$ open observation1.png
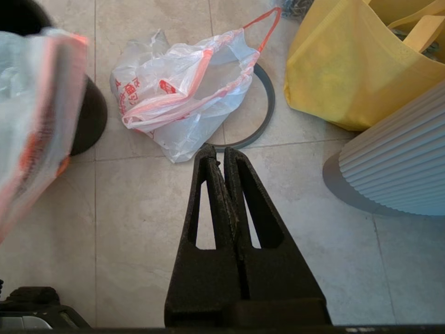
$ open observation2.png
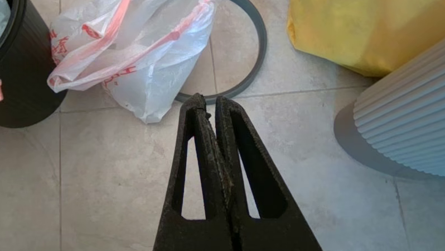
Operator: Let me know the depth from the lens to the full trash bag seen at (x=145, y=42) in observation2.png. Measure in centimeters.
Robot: 53.8 centimeters.
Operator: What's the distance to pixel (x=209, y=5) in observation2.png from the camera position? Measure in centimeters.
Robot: 54.8 centimeters.
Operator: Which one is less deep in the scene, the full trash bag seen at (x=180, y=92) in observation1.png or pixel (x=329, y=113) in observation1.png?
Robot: The full trash bag seen at (x=180, y=92) in observation1.png.
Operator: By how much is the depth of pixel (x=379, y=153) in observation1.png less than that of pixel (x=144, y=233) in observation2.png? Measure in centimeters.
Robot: 13.9 centimeters.
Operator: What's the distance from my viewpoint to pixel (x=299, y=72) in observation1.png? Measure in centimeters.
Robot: 65.7 centimeters.
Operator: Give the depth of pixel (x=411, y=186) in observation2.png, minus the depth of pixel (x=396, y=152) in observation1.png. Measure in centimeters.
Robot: 25.4 centimeters.
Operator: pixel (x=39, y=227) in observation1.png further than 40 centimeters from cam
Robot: Yep.
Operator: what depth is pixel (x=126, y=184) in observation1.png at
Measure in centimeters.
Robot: 65.4 centimeters.
